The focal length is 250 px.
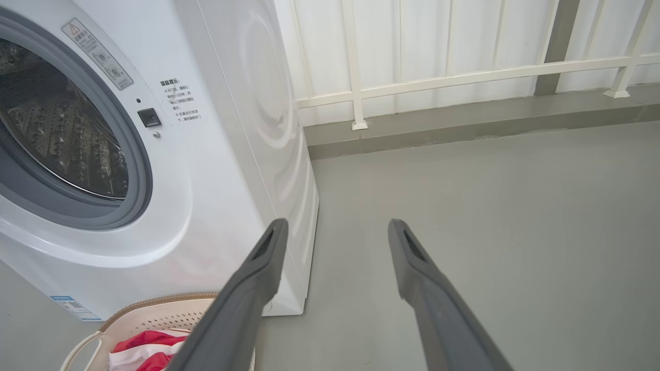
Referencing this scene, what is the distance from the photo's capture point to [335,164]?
111.2cm

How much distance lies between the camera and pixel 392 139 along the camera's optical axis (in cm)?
114.2

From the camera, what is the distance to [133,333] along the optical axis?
49.5 centimetres

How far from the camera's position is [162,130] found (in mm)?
333

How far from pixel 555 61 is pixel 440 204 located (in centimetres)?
90.2

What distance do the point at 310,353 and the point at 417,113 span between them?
114.5 cm

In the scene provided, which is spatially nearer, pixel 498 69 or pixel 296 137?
pixel 296 137

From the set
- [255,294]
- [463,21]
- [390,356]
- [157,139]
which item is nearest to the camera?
[255,294]

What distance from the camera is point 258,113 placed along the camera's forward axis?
422 mm

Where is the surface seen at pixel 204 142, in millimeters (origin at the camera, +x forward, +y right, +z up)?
(320, -160, 53)

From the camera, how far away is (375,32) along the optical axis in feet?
3.470

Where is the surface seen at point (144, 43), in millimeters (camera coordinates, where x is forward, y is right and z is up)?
(259, -196, 149)

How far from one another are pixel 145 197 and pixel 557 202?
39.11 inches

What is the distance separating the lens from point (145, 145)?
13.72 inches

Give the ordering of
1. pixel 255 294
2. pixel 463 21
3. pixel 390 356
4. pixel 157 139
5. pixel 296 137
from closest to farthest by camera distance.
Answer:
pixel 255 294 → pixel 157 139 → pixel 390 356 → pixel 296 137 → pixel 463 21

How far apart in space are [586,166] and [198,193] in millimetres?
1127

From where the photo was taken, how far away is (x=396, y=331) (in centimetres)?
50.0

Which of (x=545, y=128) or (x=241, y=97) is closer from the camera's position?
(x=241, y=97)

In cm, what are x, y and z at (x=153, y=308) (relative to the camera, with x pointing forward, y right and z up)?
(50.1, -35.9, -25.4)

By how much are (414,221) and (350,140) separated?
1.649ft

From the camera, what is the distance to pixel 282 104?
0.560 m

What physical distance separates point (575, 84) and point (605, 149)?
49.6cm

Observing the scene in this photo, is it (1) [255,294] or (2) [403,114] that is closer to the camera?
(1) [255,294]
